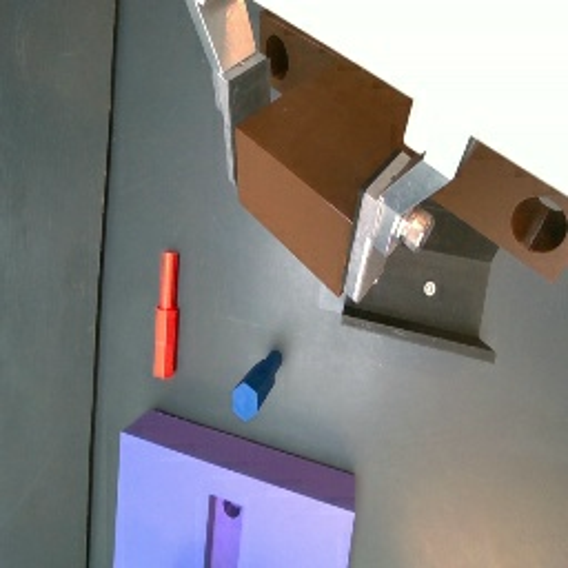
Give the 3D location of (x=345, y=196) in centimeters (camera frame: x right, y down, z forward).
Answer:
(2.4, -2.4, 12.5)

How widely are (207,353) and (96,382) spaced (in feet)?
0.486

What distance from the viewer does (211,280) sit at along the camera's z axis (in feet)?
1.210

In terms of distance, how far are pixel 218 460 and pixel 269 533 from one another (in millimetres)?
68

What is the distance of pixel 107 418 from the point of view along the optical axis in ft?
1.352

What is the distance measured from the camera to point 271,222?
15.3 centimetres

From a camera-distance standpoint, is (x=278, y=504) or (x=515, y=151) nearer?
(x=515, y=151)

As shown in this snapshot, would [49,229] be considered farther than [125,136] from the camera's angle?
No

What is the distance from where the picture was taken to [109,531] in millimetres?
424

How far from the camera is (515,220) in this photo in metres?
0.158

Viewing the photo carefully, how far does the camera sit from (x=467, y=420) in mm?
321

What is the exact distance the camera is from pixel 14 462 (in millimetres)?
367

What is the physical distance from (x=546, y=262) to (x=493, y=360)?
0.452 ft

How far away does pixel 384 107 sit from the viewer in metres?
0.163

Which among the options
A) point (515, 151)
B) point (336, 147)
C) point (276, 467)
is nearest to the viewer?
point (515, 151)

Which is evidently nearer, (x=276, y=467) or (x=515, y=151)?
(x=515, y=151)

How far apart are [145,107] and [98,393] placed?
0.255 metres

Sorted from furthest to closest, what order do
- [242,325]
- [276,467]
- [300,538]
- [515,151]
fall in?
[242,325] → [276,467] → [300,538] → [515,151]

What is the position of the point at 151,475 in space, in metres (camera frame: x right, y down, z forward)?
(-0.123, 0.140, 0.340)

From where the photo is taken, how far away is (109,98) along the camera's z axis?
373 millimetres

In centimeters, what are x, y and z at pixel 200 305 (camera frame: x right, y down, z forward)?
(-8.2, 1.5, 37.4)

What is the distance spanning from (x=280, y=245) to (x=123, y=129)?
7.93 inches

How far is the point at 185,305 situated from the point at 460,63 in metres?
0.345
